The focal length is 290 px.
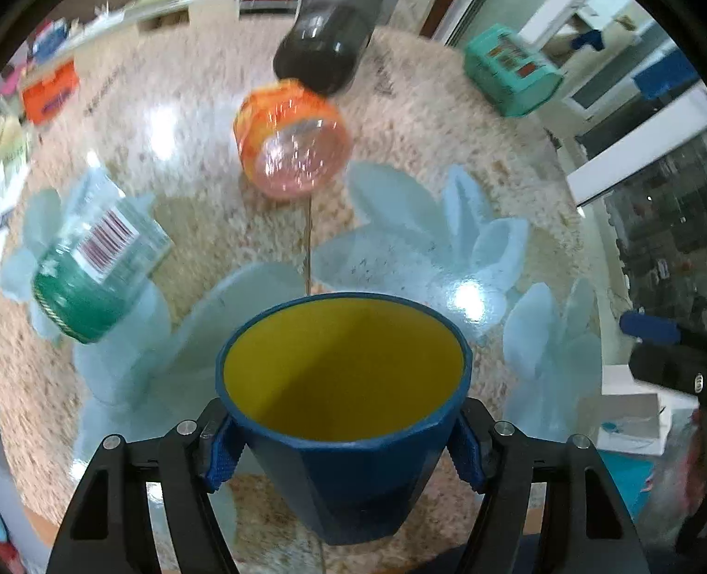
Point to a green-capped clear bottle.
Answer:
[91,267]

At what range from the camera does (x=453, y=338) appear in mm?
89

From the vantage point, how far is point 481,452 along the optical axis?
0.066 m

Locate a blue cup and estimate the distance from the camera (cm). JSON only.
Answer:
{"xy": [351, 472], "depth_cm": 5.8}

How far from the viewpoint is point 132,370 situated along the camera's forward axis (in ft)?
0.426

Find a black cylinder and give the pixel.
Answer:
(328, 40)

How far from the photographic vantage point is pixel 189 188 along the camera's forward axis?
16.3 cm

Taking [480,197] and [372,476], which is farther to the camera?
[480,197]

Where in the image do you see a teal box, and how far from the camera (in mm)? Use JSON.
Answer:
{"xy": [509, 77], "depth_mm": 213}

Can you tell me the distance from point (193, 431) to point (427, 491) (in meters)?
0.163

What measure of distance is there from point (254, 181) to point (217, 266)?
0.055 metres

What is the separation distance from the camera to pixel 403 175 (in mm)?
204

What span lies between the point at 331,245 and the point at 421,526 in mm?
210

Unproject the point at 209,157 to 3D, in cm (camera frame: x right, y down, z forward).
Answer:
(-10.3, -9.5, 17.2)

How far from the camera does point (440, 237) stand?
199 mm

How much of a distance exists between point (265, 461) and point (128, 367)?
0.420ft

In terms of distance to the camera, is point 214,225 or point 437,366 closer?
point 437,366

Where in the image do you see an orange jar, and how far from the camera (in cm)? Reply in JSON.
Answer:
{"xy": [291, 142], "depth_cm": 14.1}

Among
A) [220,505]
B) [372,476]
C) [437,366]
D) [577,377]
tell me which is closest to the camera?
[372,476]

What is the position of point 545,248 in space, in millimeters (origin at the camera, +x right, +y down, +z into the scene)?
(186, -39, 230)

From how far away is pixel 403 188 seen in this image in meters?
0.202

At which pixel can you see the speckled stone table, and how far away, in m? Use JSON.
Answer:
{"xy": [449, 142], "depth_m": 0.228}

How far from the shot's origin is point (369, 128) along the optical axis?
0.209m
